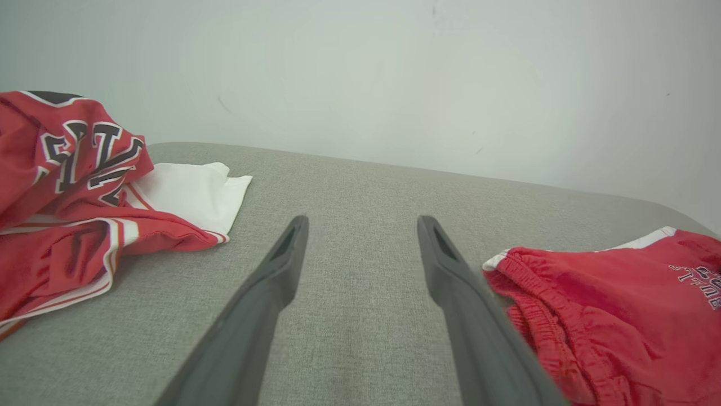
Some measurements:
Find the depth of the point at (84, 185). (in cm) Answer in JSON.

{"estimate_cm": 19.9}

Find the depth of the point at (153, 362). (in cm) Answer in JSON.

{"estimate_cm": 15.9}

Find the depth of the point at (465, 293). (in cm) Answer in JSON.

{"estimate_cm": 7.0}

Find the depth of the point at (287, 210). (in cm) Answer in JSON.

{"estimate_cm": 28.9}

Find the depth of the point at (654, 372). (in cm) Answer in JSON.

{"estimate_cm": 16.2}

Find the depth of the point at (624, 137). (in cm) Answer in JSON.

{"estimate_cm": 60.5}

